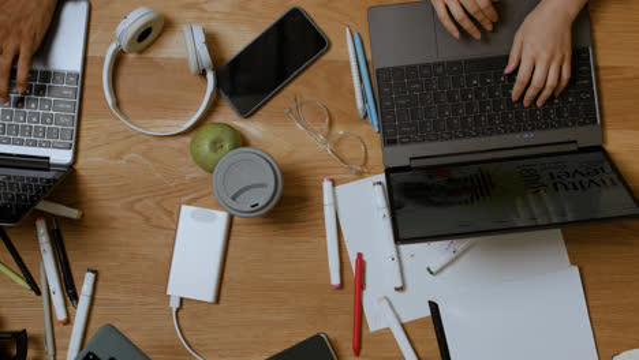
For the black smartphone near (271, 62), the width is 2.9 inches.
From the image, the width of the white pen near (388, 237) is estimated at 0.5 inches.
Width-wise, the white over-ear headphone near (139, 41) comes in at 5.9 inches.
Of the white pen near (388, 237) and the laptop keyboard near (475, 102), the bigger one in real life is the laptop keyboard.
